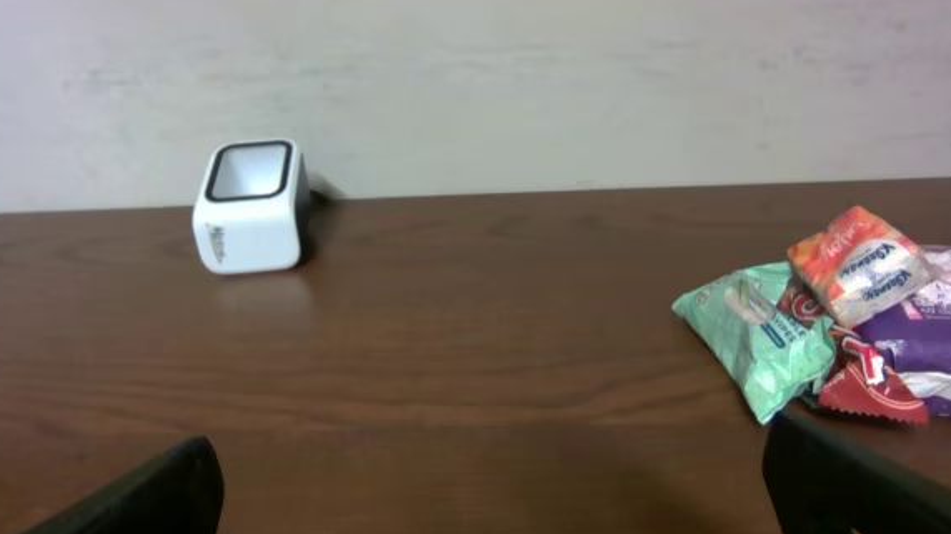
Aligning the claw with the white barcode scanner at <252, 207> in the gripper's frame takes 19.7 cm to the left and 6.6 cm down.
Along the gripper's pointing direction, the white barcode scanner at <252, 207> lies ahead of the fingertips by 37.3 cm.
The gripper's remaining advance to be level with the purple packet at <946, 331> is 18.2 cm.
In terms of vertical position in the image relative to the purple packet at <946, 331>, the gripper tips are further down.
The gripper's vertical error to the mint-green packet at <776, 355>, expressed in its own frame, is 9.6 cm down.
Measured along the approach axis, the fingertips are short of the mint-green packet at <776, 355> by 18.9 cm.
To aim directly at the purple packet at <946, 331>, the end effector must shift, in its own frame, down.
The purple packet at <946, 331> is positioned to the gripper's right.
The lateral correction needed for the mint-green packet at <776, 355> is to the right.
